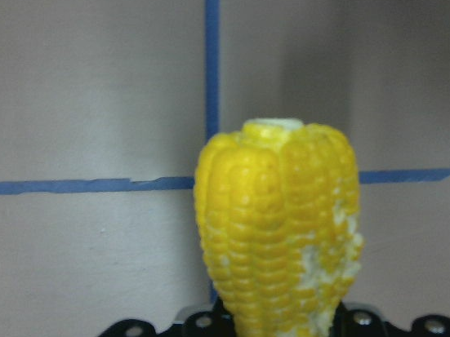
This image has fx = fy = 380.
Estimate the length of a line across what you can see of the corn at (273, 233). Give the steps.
Actual size ≈ 5.8 cm
Opposite edges: (201, 239), (356, 228)
Size in pixels = √((356 − 201)² + (239 − 228)²) = 155 px
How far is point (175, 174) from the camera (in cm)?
28.5
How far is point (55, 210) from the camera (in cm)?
28.7
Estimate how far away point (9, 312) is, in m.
0.306
